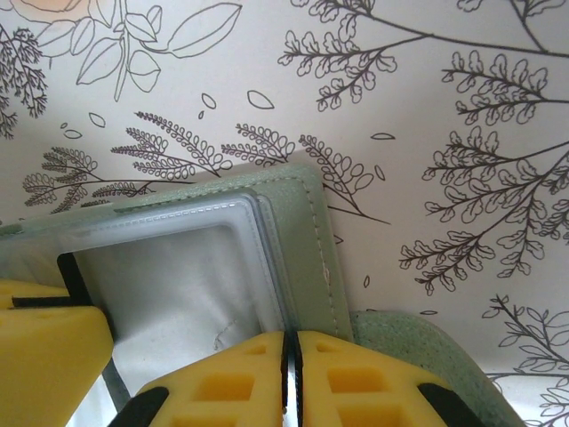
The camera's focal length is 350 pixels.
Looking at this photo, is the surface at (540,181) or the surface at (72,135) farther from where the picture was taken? the surface at (72,135)
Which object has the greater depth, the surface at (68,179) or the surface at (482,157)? the surface at (68,179)
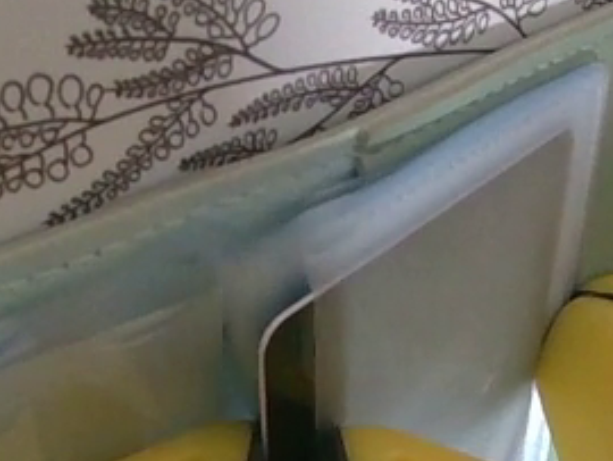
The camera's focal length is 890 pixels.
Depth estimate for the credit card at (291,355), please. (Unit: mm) 95 mm
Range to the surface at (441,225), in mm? 105 mm
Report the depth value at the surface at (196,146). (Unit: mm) 81 mm
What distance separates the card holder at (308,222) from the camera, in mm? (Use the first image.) 82 mm
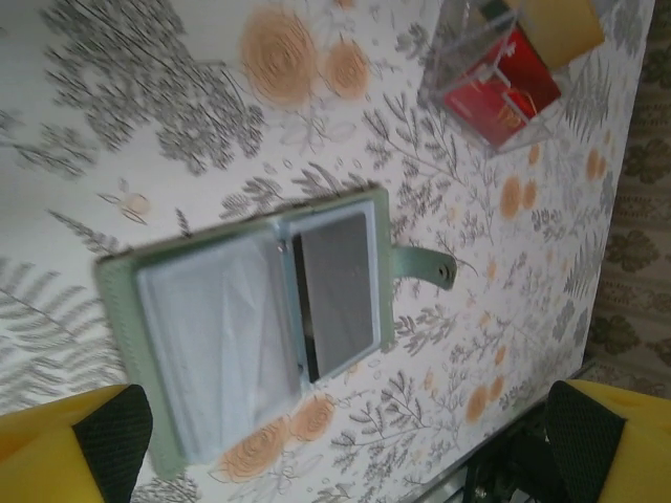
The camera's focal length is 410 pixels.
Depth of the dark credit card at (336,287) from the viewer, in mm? 225 mm
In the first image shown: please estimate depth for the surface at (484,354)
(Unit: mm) 84 mm
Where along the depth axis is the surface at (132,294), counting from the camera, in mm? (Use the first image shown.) 101 mm
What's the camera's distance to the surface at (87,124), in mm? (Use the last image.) 140 mm
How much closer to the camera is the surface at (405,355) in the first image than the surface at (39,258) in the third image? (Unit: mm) 54 mm
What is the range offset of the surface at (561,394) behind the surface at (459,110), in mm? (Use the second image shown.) 27 mm
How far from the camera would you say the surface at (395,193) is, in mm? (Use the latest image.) 259 mm
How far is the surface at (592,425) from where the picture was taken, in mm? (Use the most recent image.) 77 mm
